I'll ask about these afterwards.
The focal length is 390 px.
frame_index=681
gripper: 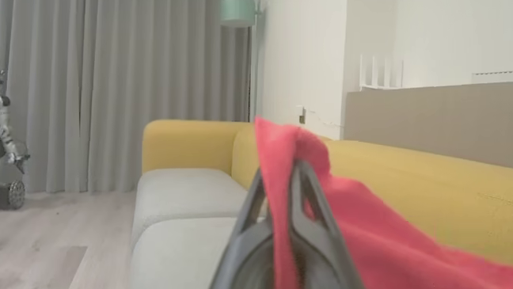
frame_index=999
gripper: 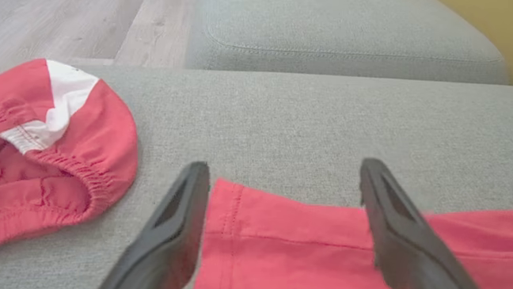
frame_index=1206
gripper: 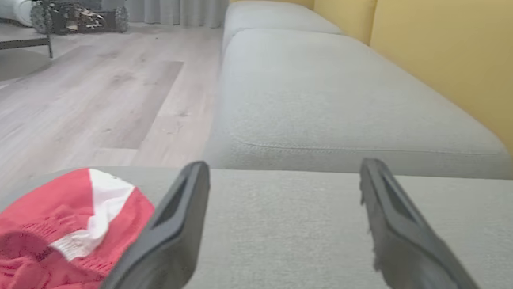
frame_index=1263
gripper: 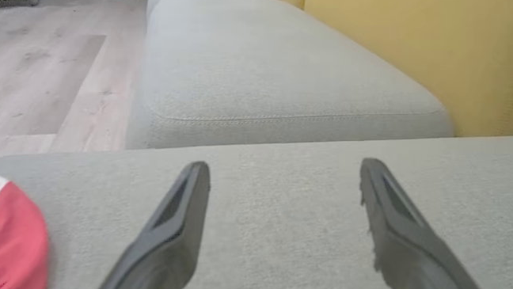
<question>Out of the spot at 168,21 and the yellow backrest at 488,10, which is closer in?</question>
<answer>Pretty sure it's the yellow backrest at 488,10.</answer>
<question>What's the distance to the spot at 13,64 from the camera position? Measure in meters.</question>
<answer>Roughly 1.72 meters from the viewpoint.</answer>
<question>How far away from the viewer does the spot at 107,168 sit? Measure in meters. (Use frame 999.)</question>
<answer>0.26 meters from the camera.</answer>
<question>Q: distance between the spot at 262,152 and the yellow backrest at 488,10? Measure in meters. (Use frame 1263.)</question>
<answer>0.52 meters or so.</answer>
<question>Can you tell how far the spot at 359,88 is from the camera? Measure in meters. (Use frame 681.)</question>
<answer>Approximately 1.88 meters.</answer>
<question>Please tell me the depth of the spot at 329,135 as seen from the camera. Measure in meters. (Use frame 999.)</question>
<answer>It's about 0.33 meters away.</answer>
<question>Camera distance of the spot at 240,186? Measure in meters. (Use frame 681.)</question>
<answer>2.21 meters, roughly.</answer>
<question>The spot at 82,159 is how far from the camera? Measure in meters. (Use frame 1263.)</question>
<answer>About 0.39 meters.</answer>
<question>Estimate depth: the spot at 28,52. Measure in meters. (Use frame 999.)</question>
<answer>1.23 meters or so.</answer>
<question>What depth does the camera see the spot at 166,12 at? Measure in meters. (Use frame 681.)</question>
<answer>Close to 3.54 meters.</answer>
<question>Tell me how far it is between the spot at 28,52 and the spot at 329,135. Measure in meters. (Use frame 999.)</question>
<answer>Somewhere around 1.22 meters.</answer>
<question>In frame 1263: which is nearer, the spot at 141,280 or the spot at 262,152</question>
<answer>The spot at 141,280 is closer.</answer>
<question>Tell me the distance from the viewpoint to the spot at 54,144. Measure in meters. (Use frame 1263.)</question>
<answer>Close to 1.12 meters.</answer>
